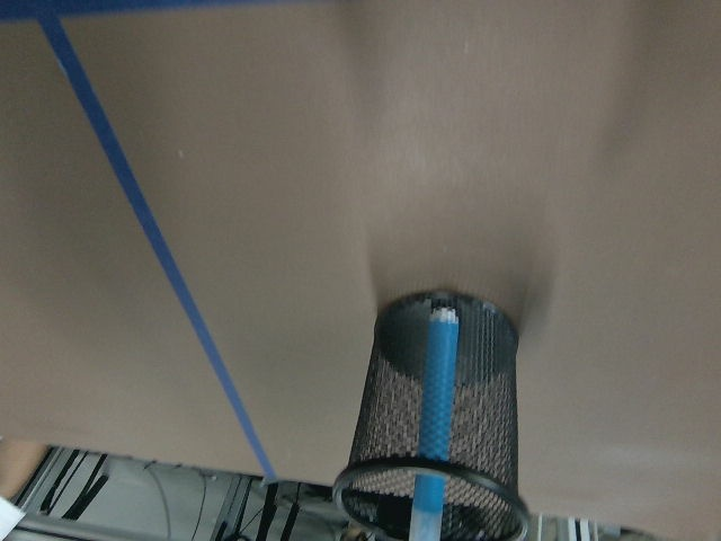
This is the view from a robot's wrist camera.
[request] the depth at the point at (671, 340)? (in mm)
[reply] around 251 mm
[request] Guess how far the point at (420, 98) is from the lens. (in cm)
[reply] around 20.3 cm
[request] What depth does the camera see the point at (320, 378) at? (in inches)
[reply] around 12.4 in
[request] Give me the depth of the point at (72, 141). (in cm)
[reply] around 24.6 cm
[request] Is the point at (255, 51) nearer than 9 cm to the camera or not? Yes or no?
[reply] no
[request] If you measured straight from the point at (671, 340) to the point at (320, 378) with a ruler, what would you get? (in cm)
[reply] around 18.9 cm
